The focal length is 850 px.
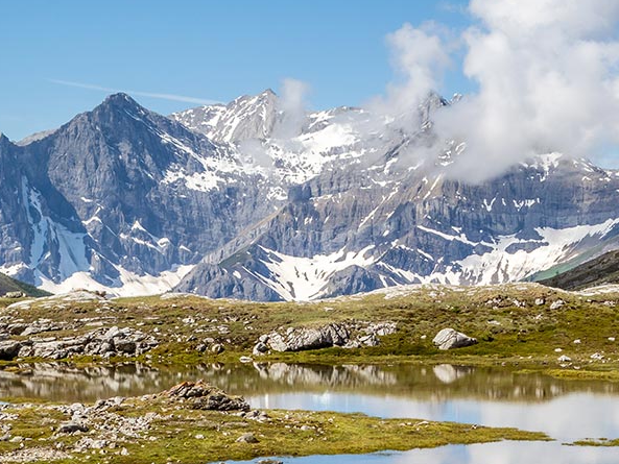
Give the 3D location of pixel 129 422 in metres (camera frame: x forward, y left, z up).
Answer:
(77.63, 16.24, -17.52)

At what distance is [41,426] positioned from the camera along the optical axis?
255 ft

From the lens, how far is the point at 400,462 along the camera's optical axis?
66.2 m

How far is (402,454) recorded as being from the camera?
70232 millimetres

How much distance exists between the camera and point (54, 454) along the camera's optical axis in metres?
66.8

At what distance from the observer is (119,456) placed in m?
66.7

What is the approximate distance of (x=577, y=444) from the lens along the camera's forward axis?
232ft

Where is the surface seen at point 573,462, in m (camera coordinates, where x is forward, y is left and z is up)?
(63.06, -20.60, -17.99)

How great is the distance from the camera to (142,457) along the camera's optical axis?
6666cm

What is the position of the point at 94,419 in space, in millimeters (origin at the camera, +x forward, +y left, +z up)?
(79117, 19737, -17506)

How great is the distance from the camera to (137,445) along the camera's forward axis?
2751 inches

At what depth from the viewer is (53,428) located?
77.1 metres

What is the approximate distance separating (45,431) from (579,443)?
154ft
